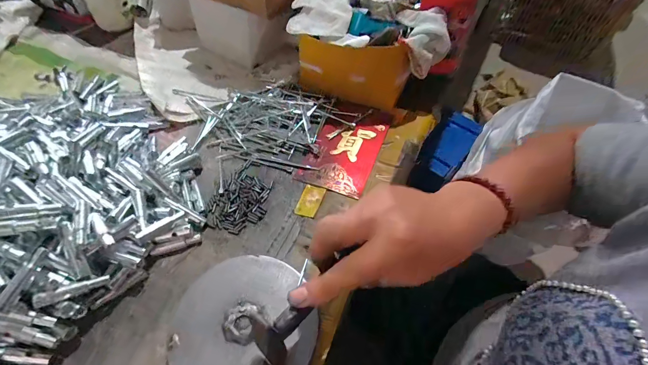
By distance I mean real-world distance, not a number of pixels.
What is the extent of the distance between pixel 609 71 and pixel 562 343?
2.617 metres

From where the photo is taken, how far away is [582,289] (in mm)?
255

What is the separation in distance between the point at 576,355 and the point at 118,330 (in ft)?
1.211

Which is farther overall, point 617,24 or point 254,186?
point 617,24

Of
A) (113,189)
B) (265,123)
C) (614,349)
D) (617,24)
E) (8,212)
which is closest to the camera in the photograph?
(614,349)

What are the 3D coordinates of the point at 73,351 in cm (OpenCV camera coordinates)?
(-21.7, 14.7, 27.3)

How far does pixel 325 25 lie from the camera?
17.13 inches

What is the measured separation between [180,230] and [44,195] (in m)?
0.119

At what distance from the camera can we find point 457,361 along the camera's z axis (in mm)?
364

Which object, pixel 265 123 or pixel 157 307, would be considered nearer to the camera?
pixel 157 307

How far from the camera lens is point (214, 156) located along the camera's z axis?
0.419 meters

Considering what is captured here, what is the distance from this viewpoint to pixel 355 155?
0.416 m

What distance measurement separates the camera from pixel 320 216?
36.0 centimetres

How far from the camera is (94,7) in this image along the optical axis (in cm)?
54.9

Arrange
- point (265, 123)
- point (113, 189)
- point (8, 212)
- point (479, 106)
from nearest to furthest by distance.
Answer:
point (8, 212) → point (113, 189) → point (265, 123) → point (479, 106)

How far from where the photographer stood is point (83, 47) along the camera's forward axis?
536mm

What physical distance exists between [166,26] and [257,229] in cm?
47.3

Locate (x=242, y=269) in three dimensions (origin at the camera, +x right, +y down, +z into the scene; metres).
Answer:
(-0.080, 0.085, 0.310)

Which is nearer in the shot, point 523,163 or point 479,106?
point 523,163

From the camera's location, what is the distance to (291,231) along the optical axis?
0.345m

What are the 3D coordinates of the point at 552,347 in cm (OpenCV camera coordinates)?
(17.6, 12.7, 24.3)

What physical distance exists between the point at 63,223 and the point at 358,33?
0.400m

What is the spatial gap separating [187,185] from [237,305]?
6.46 inches
